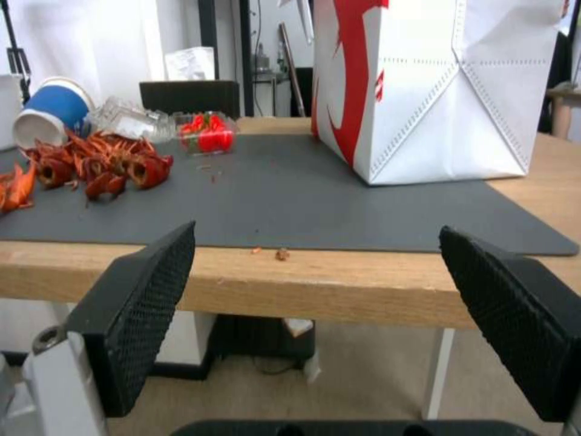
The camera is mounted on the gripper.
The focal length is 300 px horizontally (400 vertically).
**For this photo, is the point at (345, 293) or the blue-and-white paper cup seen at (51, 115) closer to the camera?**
the point at (345, 293)

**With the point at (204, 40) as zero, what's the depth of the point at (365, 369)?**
11.0 inches

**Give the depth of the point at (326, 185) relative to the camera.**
12.8 inches

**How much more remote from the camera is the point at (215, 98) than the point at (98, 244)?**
19.5 inches

